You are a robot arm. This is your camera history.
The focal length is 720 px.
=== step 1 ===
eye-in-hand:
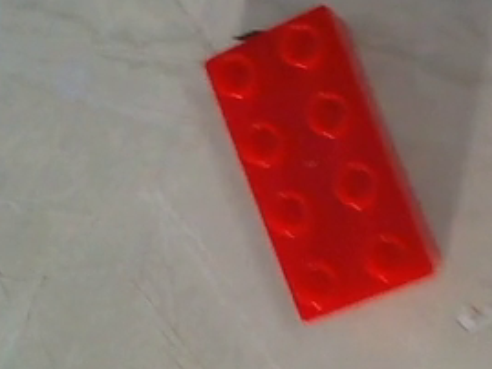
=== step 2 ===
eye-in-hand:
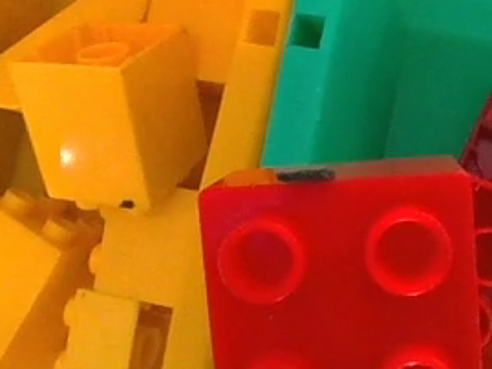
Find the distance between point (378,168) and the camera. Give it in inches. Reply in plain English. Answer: 3.2 inches from the camera.
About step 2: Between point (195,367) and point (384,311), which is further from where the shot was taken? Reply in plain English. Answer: Point (195,367) is the more distant one.
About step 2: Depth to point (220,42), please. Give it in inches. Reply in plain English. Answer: The depth is 7.7 inches.
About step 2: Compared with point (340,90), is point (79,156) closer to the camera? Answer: Nope
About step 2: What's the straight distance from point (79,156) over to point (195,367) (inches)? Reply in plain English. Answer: The distance is about 2.6 inches.
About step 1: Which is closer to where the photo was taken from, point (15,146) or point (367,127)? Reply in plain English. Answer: Point (367,127), I think.
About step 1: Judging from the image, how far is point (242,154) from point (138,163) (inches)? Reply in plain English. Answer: Somewhere around 1.7 inches.
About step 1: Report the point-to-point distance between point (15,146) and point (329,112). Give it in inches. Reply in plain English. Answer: Close to 3.8 inches.
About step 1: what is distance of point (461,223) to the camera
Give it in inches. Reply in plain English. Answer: The camera is 6.4 inches from point (461,223).
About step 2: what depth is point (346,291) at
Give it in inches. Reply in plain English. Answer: 3.1 inches, roughly.
